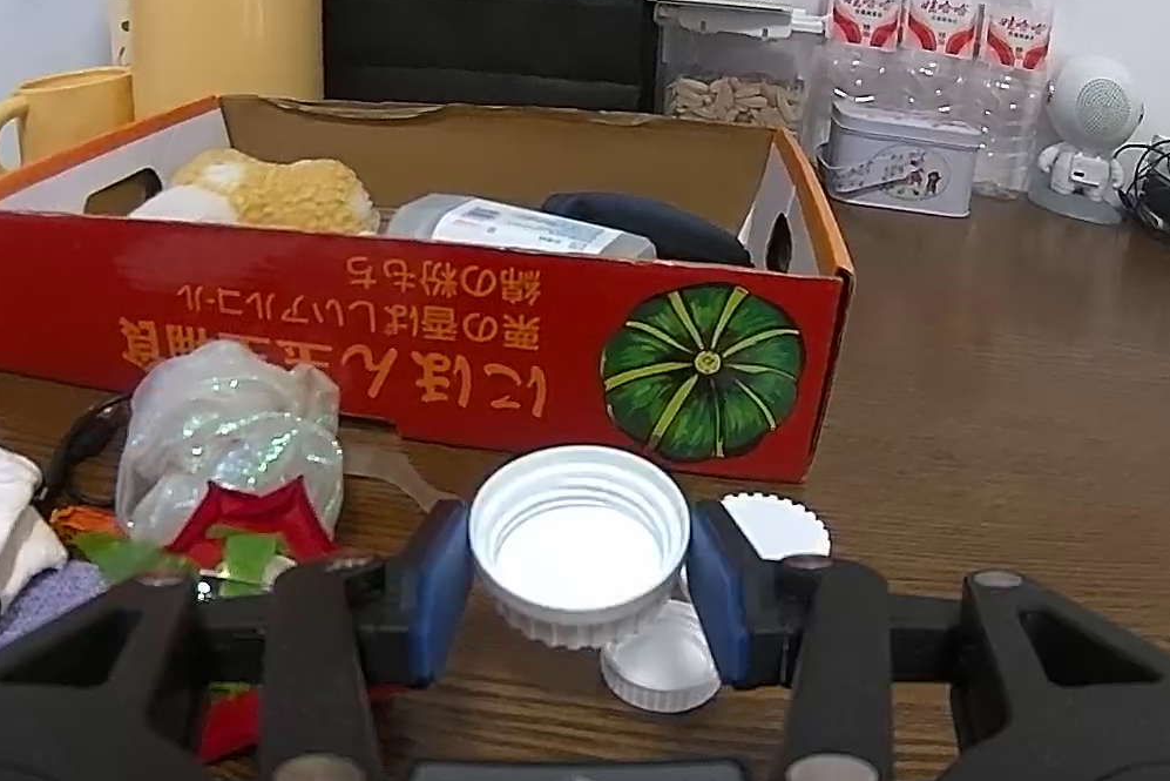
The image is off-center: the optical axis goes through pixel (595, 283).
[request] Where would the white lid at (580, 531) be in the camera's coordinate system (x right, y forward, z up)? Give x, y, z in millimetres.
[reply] (0, 144, -36)
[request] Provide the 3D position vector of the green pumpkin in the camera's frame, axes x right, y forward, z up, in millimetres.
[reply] (36, 252, -15)
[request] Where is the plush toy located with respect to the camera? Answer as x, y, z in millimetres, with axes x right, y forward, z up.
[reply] (-130, 371, 53)
